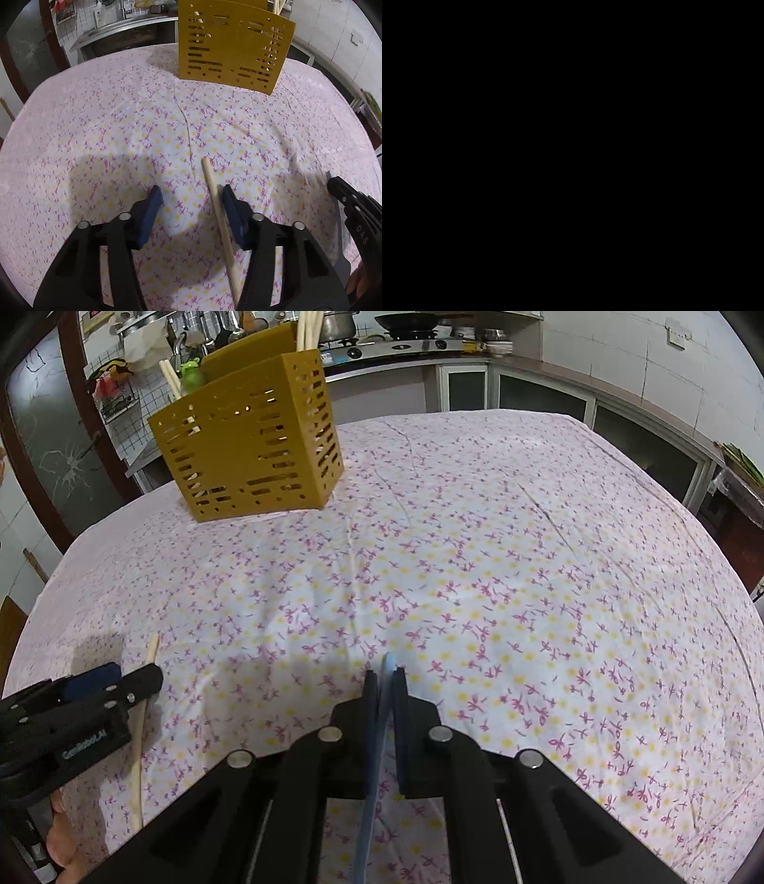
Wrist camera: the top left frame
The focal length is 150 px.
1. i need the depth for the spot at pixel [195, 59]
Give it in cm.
17.8 cm
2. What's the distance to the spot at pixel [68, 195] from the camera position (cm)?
11.0 cm
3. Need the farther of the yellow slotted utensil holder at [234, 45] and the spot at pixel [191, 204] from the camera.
the yellow slotted utensil holder at [234, 45]
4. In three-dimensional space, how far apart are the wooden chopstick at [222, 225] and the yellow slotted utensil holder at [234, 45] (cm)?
20.4 cm
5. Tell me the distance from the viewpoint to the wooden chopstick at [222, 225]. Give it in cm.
10.7 cm
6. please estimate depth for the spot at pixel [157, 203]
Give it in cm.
10.3 cm
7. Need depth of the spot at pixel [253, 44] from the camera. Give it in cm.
14.0 cm
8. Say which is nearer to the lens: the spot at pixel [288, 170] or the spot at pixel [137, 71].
the spot at pixel [288, 170]
